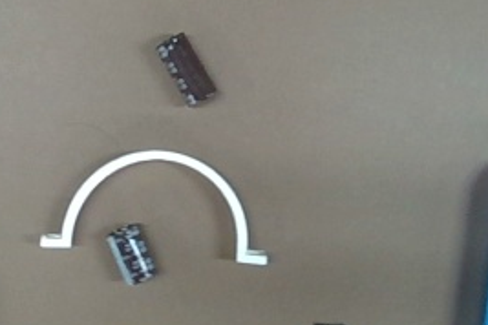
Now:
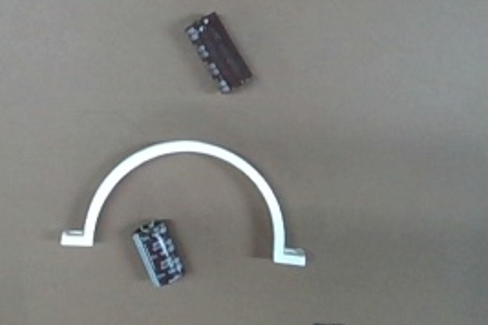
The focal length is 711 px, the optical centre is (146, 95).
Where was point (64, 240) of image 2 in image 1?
[44, 242]
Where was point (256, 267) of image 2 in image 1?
[222, 267]
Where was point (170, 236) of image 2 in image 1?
[142, 238]
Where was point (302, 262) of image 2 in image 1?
[263, 261]
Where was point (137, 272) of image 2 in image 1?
[111, 273]
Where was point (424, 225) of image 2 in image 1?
[375, 228]
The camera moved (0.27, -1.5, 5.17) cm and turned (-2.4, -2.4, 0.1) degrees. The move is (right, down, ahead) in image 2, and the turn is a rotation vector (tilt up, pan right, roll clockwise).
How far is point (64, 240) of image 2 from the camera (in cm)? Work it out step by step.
Match in image 1: (44, 242)
Lens distortion: small
Corrected for the turn = (44, 242) rotated by (2.4, 2.4, -0.1) degrees = (75, 211)
Disparity in y = 211 - 240 = -29 px
Pixels from centre = 211 - 95 = 116 px
Depth = (focal length · move down - pixels from centre · move ahead) / disparity = (711 · (-1.5) - 116 · 5.17) / (-29) = (-1066.5 - 599.72) / (-29) = -1666.22 / (-29) = 57.5 cm
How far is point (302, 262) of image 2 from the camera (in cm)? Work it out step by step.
Match in image 1: (263, 261)
Lens distortion: small
Corrected for the turn = (263, 261) rotated by (2.4, 2.4, -0.1) degrees = (293, 231)
Disparity in y = 231 - 262 = -31 px
Pixels from centre = 231 - 95 = 136 px
Depth = (focal length · move down - pixels from centre · move ahead) / disparity = (711 · (-1.5) - 136 · 5.17) / (-31) = (-1066.5 - 703.12) / (-31) = -1769.62 / (-31) = 57.1 cm
